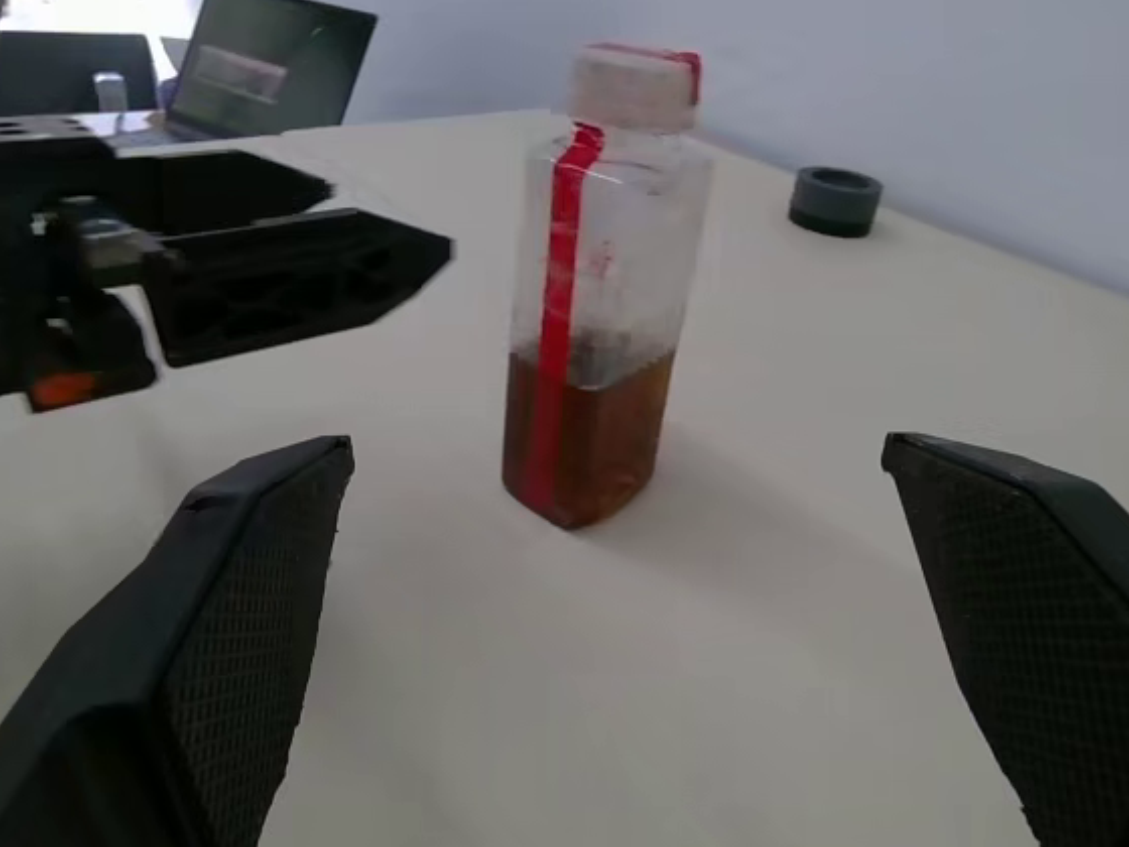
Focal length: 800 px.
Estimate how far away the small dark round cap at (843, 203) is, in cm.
56.6
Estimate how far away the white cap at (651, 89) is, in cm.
22.4
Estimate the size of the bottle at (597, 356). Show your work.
Actual span ≈ 15.5 cm
Opposite edges: (577, 527), (634, 48)
Apparent span = √((634 − 577)² + (527 − 48)²) = 482 px
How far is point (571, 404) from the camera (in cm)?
25.6
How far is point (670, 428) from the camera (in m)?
0.340
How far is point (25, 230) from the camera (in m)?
0.179
